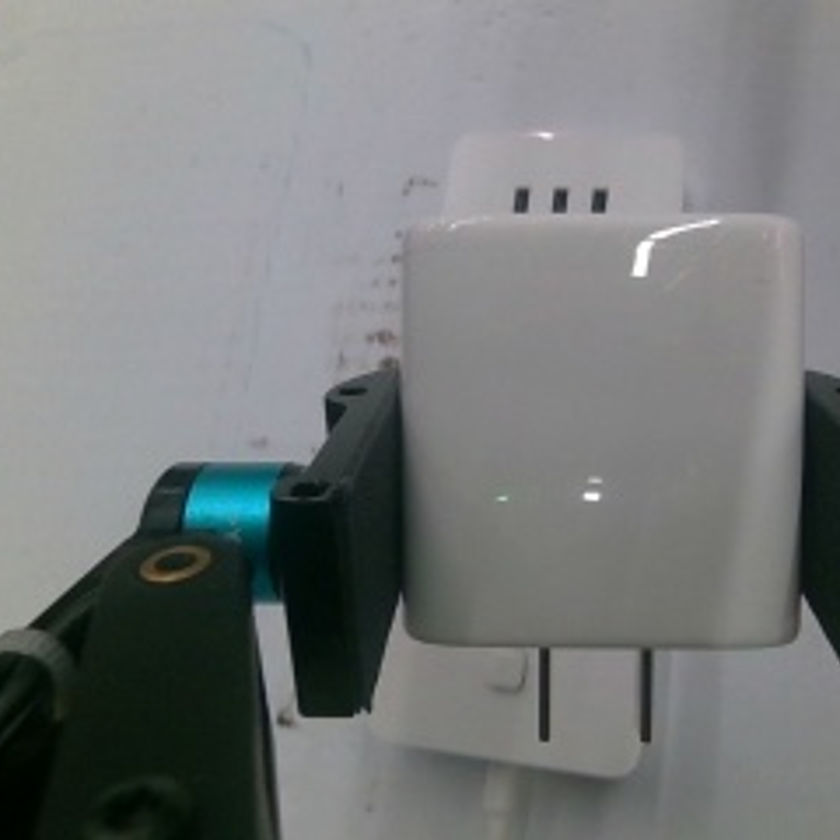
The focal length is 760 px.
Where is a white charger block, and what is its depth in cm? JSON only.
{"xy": [603, 330], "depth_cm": 8.9}
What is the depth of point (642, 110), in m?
0.306
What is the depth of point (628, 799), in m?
0.244
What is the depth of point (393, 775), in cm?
25.9
